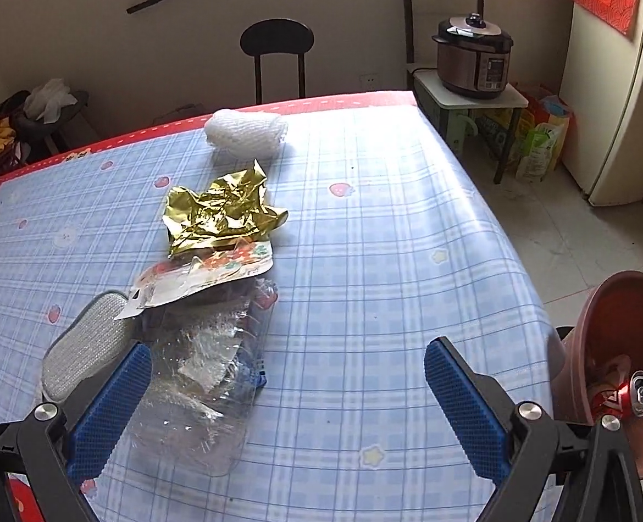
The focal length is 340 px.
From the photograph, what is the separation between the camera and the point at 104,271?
0.371 m

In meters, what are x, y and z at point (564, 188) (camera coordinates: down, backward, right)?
(-0.320, -1.271, 1.165)

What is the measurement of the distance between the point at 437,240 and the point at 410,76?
1.219m

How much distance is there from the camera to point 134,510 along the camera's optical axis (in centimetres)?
20.6

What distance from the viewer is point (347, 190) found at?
0.391 metres

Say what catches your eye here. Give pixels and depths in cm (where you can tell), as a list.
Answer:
- printed white wrapper (205,276): 29.4 cm
- round reddish-brown bin (639,346)
- red can (628,393)

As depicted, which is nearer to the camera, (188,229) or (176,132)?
(188,229)

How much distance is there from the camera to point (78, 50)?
0.907m

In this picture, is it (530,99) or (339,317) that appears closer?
(339,317)

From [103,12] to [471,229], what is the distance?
1.416m

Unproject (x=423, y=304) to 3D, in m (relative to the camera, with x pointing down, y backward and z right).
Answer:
(0.039, -0.294, 0.092)

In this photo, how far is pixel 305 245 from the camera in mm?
353

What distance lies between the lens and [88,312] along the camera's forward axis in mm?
313

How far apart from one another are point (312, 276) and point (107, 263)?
0.897 feet

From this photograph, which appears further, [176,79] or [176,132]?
[176,79]

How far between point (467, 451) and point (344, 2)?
1.365 metres

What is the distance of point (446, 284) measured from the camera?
29.4 cm

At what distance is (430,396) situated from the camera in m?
0.245
